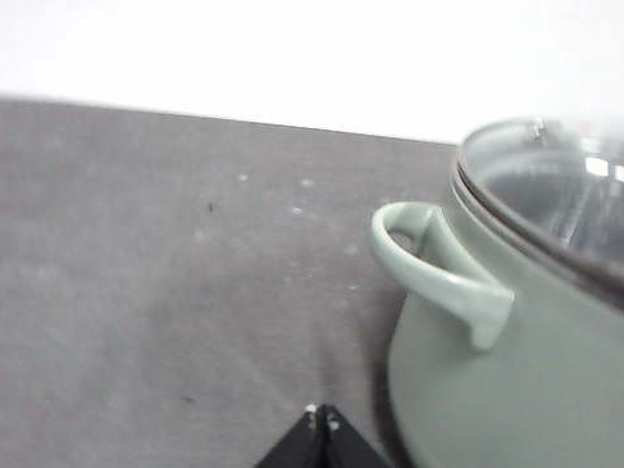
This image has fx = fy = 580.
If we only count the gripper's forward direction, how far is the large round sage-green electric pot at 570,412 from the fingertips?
0.049 m.
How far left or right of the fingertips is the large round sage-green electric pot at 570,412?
Right by 0.080 m.
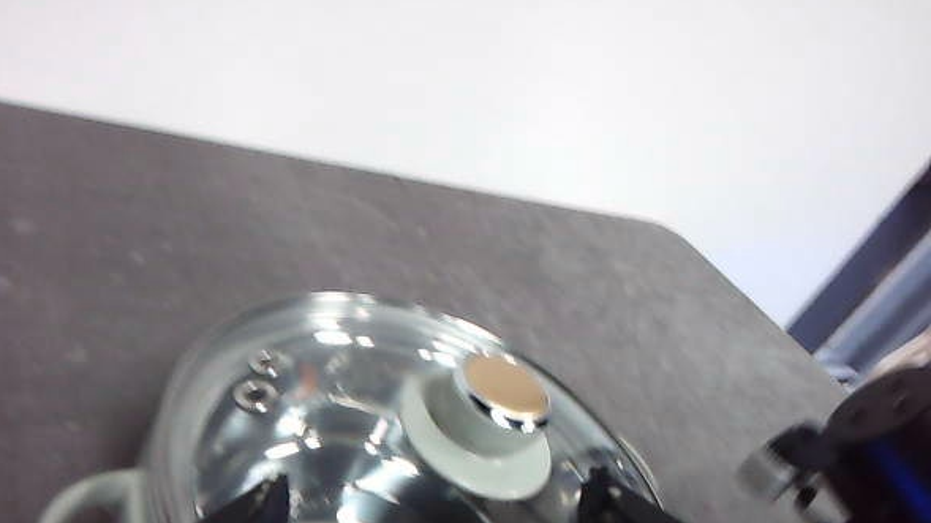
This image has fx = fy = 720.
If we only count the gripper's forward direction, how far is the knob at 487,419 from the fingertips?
0.133 m.
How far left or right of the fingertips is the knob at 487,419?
Right by 0.019 m.
